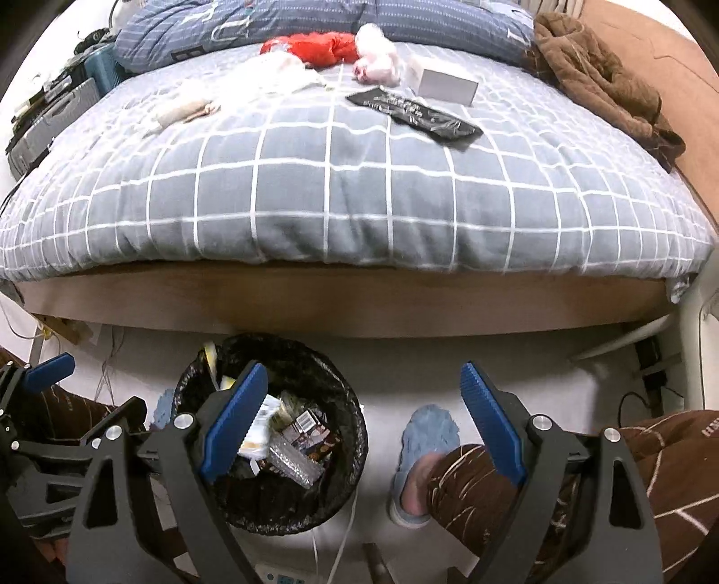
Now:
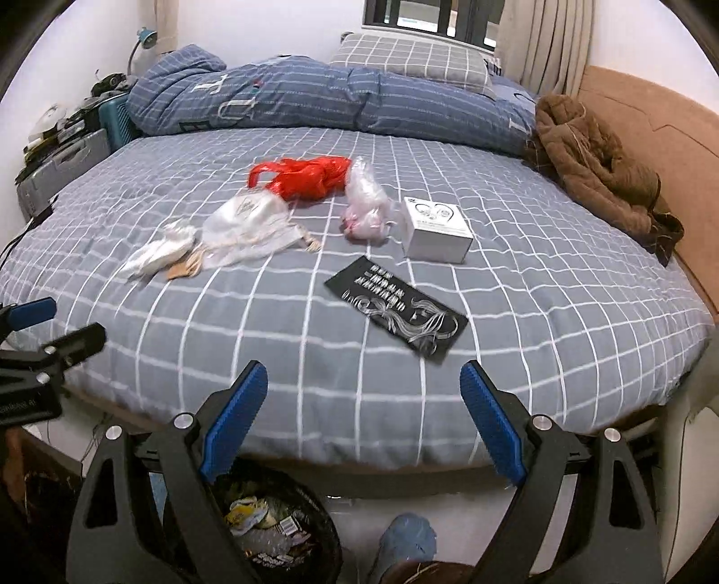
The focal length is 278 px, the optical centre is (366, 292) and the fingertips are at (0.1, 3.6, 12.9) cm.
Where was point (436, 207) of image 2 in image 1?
[442, 62]
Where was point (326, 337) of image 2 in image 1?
[350, 126]
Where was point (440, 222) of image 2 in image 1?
[447, 69]
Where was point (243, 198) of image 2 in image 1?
[258, 58]
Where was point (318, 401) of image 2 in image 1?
[347, 174]
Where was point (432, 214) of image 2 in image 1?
[439, 64]
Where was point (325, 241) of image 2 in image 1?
[340, 84]
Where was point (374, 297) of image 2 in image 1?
[393, 105]
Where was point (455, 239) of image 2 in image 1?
[462, 82]
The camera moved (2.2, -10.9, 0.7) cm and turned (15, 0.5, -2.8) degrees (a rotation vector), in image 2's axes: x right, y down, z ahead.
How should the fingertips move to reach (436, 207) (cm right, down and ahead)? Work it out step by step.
Same point in image 1: (442, 62)
Lens distortion: too large to triangulate
Depth ≈ 31.4 cm
Right of the camera ≈ 8.4 cm
Down from the camera ≈ -10.2 cm
From the fingertips = (right, down, depth) − fingertips = (8.4, -10.2, 31.4) − (0.1, 3.6, 12.9) = (8.3, -13.8, 18.5) cm
Between the fingers? no
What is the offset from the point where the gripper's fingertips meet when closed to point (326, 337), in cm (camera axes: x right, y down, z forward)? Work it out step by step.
Same point in image 1: (350, 126)
Lens distortion: too large to triangulate
Depth ≈ 20.3 cm
Right of the camera = (x − centre x) × depth / focal length = (326 − 366) × 20.3 / 278 = -2.9 cm
Down from the camera = (y − centre y) × depth / focal length = (337 − 292) × 20.3 / 278 = 3.3 cm
From the fingertips = (right, down, depth) − fingertips = (-2.9, 3.3, 20.3) − (0.1, 3.6, 12.9) = (-3.0, -0.3, 7.4) cm
Between the fingers? no
